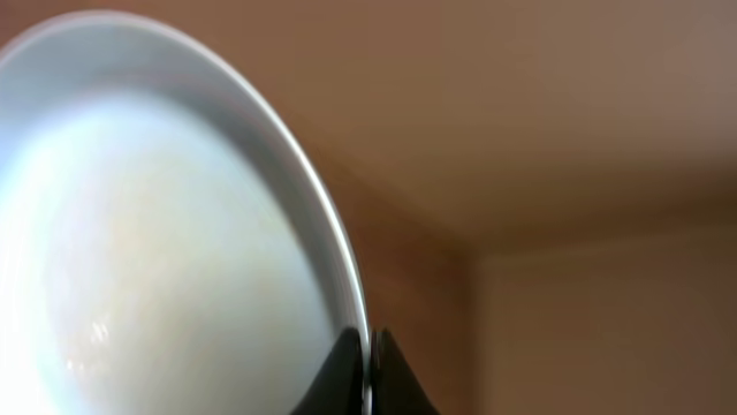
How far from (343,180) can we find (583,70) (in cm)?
31.4

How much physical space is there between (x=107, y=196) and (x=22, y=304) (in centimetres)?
5.0

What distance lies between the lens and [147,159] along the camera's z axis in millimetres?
110

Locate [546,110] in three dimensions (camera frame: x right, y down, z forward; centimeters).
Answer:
(20.5, -10.8, 42.0)

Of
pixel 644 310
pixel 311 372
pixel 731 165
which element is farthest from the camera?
pixel 644 310

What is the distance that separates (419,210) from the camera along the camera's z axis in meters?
0.667

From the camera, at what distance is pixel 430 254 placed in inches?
26.94

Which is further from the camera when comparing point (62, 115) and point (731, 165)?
point (731, 165)

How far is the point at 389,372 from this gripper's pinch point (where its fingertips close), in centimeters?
2.8

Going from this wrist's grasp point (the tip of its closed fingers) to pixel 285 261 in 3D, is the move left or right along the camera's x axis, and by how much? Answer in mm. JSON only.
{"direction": "left", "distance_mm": 22}

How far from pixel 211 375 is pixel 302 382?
2.9 cm

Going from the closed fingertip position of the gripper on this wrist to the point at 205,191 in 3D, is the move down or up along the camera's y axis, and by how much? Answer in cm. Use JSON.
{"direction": "up", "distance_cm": 3.9}

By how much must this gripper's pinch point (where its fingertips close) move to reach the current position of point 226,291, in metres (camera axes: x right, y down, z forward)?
(-0.039, -0.011, 0.012)

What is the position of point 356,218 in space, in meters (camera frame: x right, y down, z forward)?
(-0.012, 0.018, 0.537)

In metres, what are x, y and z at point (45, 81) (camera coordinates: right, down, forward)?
(-0.093, -0.036, 0.107)

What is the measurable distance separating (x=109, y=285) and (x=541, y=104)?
43.0 cm

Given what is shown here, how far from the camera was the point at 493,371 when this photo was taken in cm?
76.4

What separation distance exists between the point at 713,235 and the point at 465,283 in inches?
16.58

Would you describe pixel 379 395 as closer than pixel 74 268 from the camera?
Yes

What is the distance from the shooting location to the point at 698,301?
0.614m

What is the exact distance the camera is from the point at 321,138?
0.512 m

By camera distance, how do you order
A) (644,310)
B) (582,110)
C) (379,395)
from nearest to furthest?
(379,395), (582,110), (644,310)

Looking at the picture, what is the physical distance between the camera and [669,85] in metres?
0.373

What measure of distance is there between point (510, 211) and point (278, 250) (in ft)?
1.977

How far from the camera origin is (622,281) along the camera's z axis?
2.280ft

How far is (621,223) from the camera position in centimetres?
63.1
